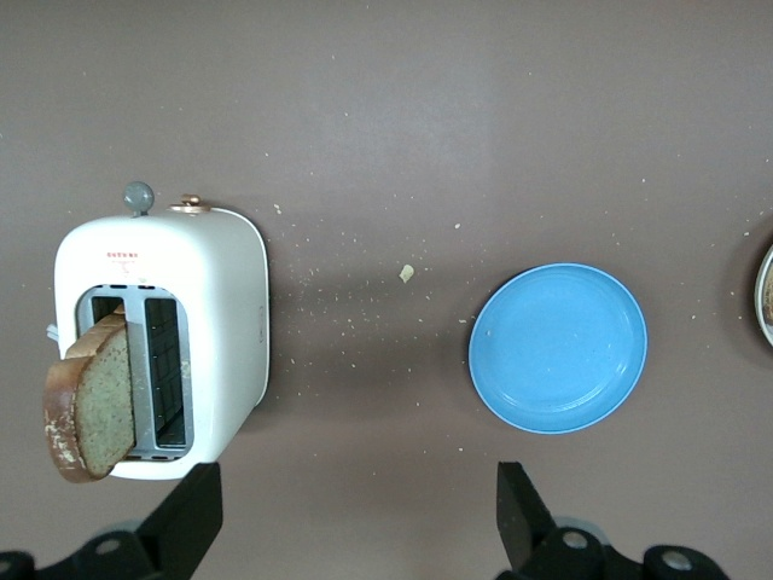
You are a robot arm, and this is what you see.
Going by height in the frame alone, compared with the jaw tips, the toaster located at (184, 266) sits higher.
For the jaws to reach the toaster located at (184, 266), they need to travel 14.8 cm to the left, 6.7 cm up and 20.0 cm forward.
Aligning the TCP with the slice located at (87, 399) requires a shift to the left.
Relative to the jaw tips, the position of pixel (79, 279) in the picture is higher.
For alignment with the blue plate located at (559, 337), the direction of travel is right.
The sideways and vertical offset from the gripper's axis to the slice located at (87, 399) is 19.9 cm to the left and 2.3 cm down.
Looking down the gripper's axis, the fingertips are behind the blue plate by 36.9 cm.
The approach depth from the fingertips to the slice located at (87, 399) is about 15.4 cm.
